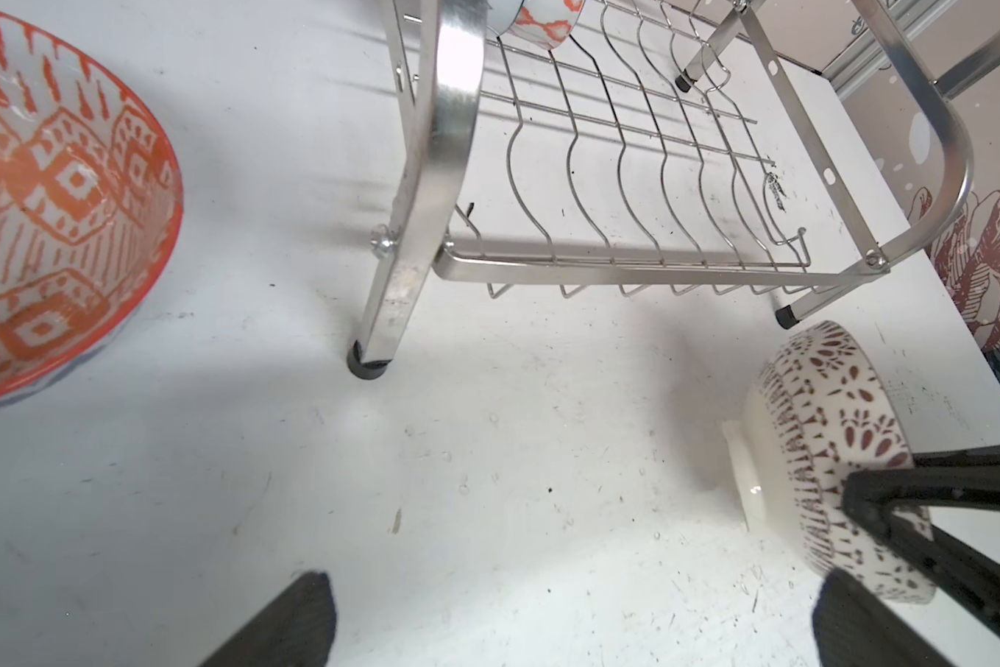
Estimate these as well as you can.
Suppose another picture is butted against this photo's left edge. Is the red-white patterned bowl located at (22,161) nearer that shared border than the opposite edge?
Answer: yes
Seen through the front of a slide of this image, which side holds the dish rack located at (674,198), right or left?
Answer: right
